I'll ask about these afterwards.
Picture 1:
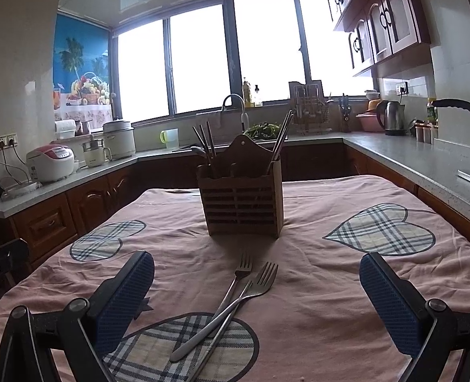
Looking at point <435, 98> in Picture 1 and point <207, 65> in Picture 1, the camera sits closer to point <435, 98> in Picture 1.
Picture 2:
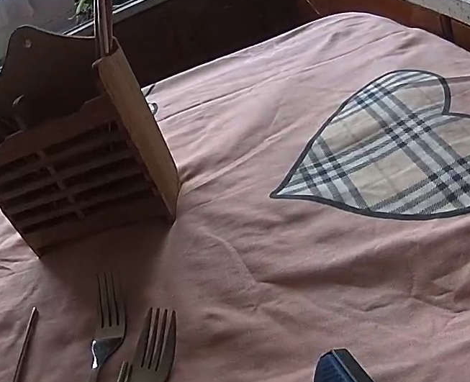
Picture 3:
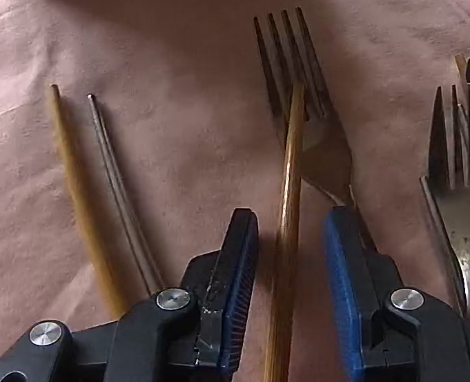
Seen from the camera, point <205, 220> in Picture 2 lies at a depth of 342 mm.
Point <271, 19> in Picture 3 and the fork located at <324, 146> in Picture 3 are 56 mm apart.
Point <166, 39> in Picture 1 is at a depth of 2143 mm.
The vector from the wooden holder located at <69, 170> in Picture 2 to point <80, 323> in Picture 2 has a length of 120 mm.
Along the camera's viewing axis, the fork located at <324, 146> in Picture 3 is 144 mm out.
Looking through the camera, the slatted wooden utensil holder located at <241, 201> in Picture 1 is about 450 mm away.
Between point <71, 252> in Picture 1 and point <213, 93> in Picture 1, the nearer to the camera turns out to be point <71, 252> in Picture 1.
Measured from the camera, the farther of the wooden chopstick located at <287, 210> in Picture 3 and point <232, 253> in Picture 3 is the wooden chopstick located at <287, 210> in Picture 3.
